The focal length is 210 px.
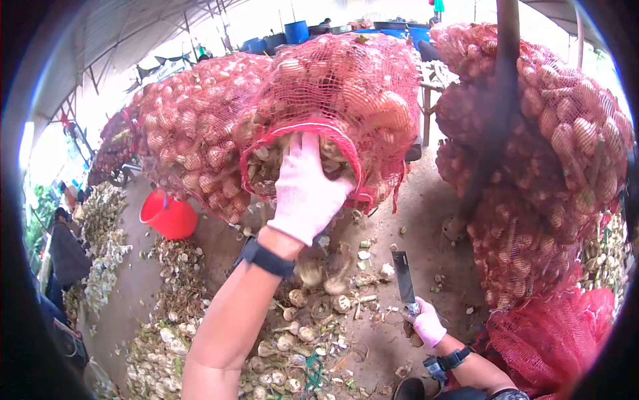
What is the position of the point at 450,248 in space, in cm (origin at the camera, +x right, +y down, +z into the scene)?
(47.3, 20.5, 69.2)

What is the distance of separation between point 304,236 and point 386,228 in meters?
0.64

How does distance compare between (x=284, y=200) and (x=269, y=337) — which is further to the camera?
(x=269, y=337)

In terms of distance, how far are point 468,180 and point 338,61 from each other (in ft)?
2.04

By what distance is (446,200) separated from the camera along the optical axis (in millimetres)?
835

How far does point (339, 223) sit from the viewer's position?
847mm

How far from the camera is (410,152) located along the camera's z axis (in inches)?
14.40

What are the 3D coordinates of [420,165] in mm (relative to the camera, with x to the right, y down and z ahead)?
(497, -176, 1055)

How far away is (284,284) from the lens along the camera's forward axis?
70.5 centimetres

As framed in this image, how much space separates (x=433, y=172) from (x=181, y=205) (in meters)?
1.29

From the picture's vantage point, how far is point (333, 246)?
0.78m

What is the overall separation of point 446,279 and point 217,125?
2.756 feet

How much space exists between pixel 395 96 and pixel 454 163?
56.7cm

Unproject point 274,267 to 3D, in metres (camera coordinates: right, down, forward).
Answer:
(-0.060, 0.076, 0.204)

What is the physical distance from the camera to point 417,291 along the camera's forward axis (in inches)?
24.02

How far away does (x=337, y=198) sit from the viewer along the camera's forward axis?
230mm

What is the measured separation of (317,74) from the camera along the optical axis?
25.0 cm

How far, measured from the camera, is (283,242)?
205 mm

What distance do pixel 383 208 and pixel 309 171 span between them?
27.66 inches
